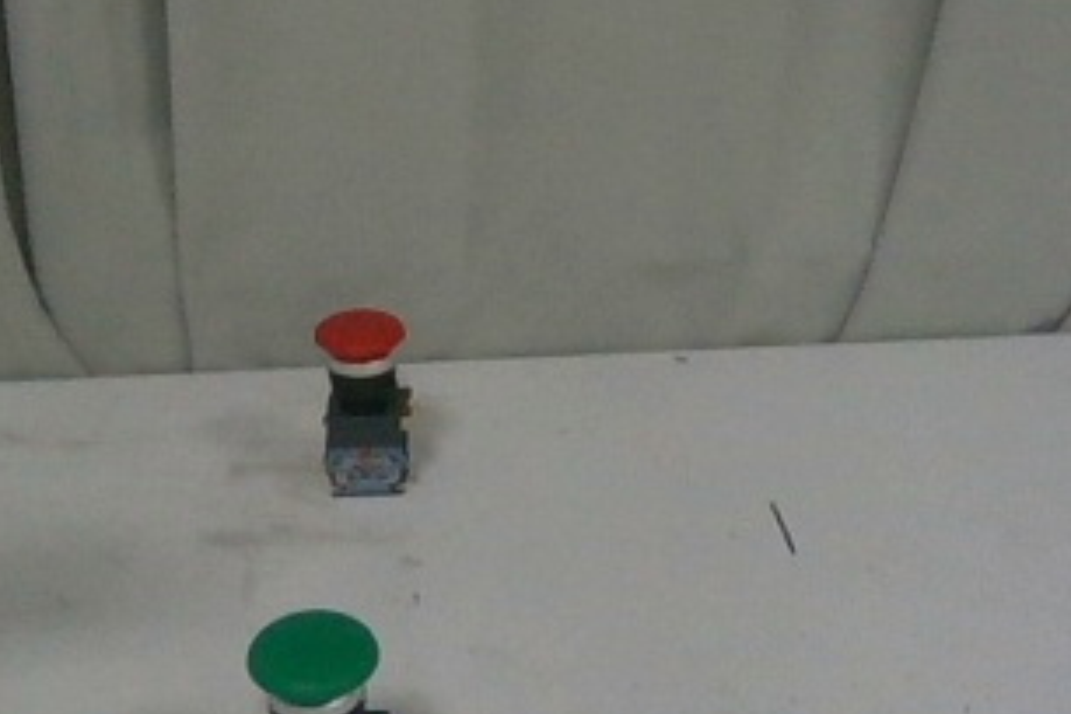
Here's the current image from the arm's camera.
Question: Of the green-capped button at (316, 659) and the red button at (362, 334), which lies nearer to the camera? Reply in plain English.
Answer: The green-capped button, by the look of it.

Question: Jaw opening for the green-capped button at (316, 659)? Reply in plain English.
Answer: Something like 3.6 cm.

